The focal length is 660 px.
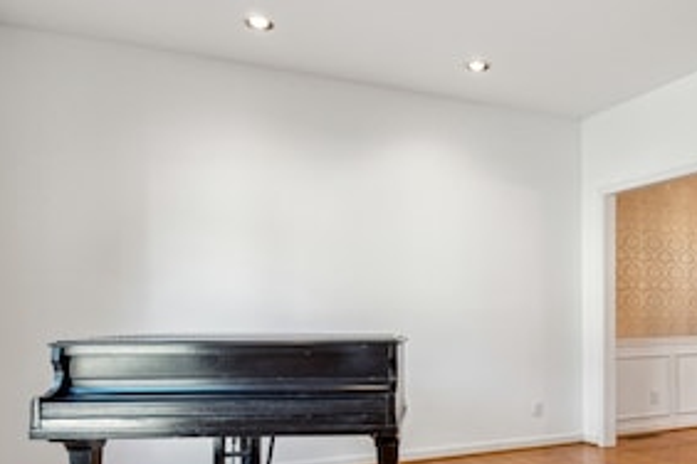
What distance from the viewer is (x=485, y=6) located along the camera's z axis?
364 cm

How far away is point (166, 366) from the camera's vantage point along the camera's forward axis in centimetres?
272

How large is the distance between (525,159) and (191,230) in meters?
2.57

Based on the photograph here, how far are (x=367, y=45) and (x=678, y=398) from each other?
4.01 meters

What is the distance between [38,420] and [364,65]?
291cm

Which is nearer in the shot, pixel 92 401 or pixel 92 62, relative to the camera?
pixel 92 401

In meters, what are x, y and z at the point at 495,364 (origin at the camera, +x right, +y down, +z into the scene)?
(1.16, 1.03, 4.97)

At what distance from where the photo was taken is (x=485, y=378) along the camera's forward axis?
4930 millimetres

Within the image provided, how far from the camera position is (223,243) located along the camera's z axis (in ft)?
14.8

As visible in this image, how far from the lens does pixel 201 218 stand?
4.50 meters

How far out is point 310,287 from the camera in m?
4.63

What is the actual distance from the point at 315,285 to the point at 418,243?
2.72 ft

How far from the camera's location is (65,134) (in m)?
4.38

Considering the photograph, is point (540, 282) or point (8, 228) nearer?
point (8, 228)

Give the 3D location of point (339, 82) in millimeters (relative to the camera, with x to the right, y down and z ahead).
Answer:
(0, -1002, 4877)

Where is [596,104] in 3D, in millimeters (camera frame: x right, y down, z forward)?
(1972, -1001, 5103)

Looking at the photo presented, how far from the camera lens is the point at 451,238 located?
4997 mm

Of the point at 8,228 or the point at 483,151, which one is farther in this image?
the point at 483,151

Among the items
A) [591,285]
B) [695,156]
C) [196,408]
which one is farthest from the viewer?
[591,285]

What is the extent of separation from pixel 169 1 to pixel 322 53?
3.04ft

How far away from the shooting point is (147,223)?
14.5 ft

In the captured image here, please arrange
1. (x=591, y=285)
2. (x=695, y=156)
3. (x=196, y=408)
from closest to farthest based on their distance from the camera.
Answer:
(x=196, y=408) < (x=695, y=156) < (x=591, y=285)

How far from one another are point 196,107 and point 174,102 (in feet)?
0.41
